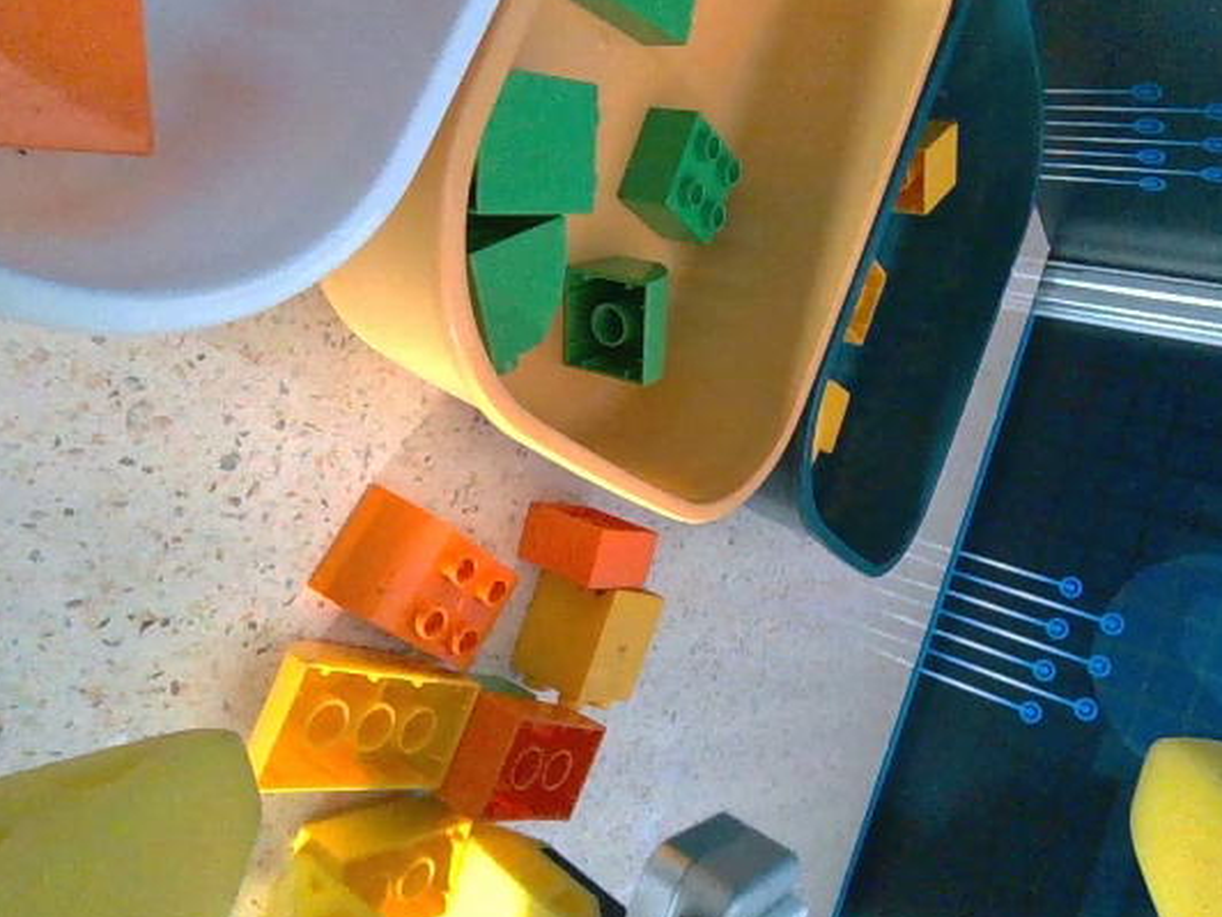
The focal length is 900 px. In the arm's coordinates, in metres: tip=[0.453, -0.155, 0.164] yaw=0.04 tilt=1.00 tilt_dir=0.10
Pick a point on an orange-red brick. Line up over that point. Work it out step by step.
Orange-red brick: at (49, 40)
Spot straight below the gripper: (35, 459)
Error right in the picture: about 0.007 m
Error up in the picture: about 0.073 m
Picture right, in the arm's axes = (cos(yaw), sin(yaw)) = (cos(0.04), sin(0.04)) = (0.999, 0.040)
Picture up, in the arm's axes = (-sin(yaw), cos(yaw)) = (-0.040, 0.999)
Move = error right * picture right + error up * picture up = 0.007 * (0.999, 0.040) + 0.073 * (-0.040, 0.999) = (0.004, 0.073) m
Goal = tip + move = (0.453, -0.155) + (0.004, 0.073) = (0.457, -0.082) m
Distance to move = sqrt(0.004^2 + 0.073^2) = 0.073 m
Lined up before the move (within 0.02 m)? 0.073 >= 0.02, so no
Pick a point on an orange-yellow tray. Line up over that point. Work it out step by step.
Orange-yellow tray: at (795, 338)
Spot straight below the gripper: (35, 459)
Error right in the picture: about 0.194 m
Error up in the picture: about -0.015 m, after correcting for the viewing angle (in raw pixels, the point is above the landing spot)
Picture right, in the arm's axes = (cos(yaw), sin(yaw)) = (cos(0.04), sin(0.04)) = (0.999, 0.040)
Picture up, in the arm's axes = (-sin(yaw), cos(yaw)) = (-0.040, 0.999)
Move = error right * picture right + error up * picture up = 0.194 * (0.999, 0.040) + (-0.015) * (-0.040, 0.999) = (0.194, -0.007) m
Goal = tip + move = (0.453, -0.155) + (0.194, -0.007) = (0.647, -0.162) m
Distance to move = sqrt(0.194^2 + (-0.007)^2) = 0.194 m
Lined up before the move (within 0.02 m)? 0.194 >= 0.02, so no
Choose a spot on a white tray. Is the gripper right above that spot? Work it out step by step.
White tray: at (290, 247)
Spot straight below the gripper: (35, 459)
Error right in the picture: about 0.020 m
Error up in the picture: about 0.044 m
Picture right, in the arm's axes = (cos(yaw), sin(yaw)) = (cos(0.04), sin(0.04)) = (0.999, 0.040)
Picture up, in the arm's axes = (-sin(yaw), cos(yaw)) = (-0.040, 0.999)
Move = error right * picture right + error up * picture up = 0.020 * (0.999, 0.040) + 0.044 * (-0.040, 0.999) = (0.018, 0.045) m
Goal = tip + move = (0.453, -0.155) + (0.018, 0.045) = (0.471, -0.110) m
Distance to move = sqrt(0.018^2 + 0.045^2) = 0.048 m
Lined up (within 0.02 m)? 0.048 >= 0.02, so no
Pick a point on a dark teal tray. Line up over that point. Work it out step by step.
Dark teal tray: at (956, 201)
Spot straight below the gripper: (35, 459)
Error right in the picture: about 0.407 m
Error up in the picture: about 0.001 m
Picture right, in the arm's axes = (cos(yaw), sin(yaw)) = (cos(0.04), sin(0.04)) = (0.999, 0.040)
Picture up, in the arm's axes = (-sin(yaw), cos(yaw)) = (-0.040, 0.999)
Move = error right * picture right + error up * picture up = 0.407 * (0.999, 0.040) + 0.001 * (-0.040, 0.999) = (0.407, 0.017) m
Goal = tip + move = (0.453, -0.155) + (0.407, 0.017) = (0.860, -0.138) m
Distance to move = sqrt(0.407^2 + 0.017^2) = 0.407 m
Lined up before the move (within 0.02 m)? 0.407 >= 0.02, so no
